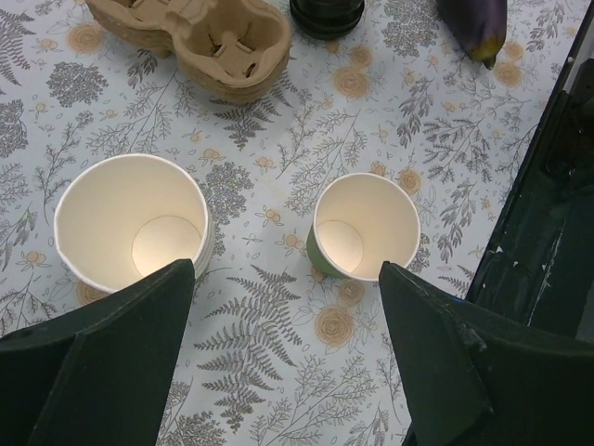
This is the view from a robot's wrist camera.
Does reaching the paper cup at (366,225) mean moving the hand left or right? -> right
Where along the depth axis is the paper cup at (366,225), counting from the camera in cm? -> 37.4
